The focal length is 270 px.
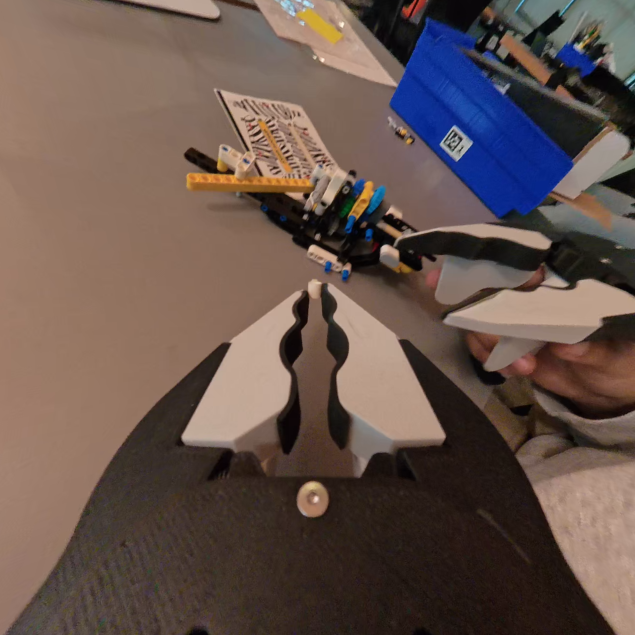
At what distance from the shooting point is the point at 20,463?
0.108 m

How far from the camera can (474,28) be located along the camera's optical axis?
3.231 meters

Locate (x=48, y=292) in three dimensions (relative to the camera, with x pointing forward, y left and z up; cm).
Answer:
(13.7, 13.8, 1.3)

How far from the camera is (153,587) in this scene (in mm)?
40

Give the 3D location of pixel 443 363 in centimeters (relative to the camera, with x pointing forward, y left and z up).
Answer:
(23.4, -11.1, -4.0)

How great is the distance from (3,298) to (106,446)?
0.088m

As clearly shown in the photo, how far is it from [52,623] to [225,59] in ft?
1.428

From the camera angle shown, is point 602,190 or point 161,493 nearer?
point 161,493

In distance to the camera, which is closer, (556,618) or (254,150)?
(556,618)

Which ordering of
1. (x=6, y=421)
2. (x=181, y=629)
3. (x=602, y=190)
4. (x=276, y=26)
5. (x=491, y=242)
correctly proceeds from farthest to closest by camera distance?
(x=602, y=190) → (x=276, y=26) → (x=491, y=242) → (x=6, y=421) → (x=181, y=629)

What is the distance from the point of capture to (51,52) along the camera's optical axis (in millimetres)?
206

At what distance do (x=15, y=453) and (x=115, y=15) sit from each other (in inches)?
15.13

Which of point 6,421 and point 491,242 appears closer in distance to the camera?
point 6,421

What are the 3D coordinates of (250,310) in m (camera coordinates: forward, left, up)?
(0.180, 0.045, 0.005)

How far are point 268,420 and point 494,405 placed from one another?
259 millimetres

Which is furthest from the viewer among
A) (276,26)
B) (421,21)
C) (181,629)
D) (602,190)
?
(421,21)

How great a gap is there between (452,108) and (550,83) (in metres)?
1.299

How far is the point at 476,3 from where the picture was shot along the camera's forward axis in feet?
5.716

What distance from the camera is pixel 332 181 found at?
0.200 meters

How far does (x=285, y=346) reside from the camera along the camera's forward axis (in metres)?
0.095

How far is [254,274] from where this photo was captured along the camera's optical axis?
0.637ft

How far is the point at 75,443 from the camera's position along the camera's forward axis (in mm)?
117

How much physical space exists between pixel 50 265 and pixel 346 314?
0.525 feet
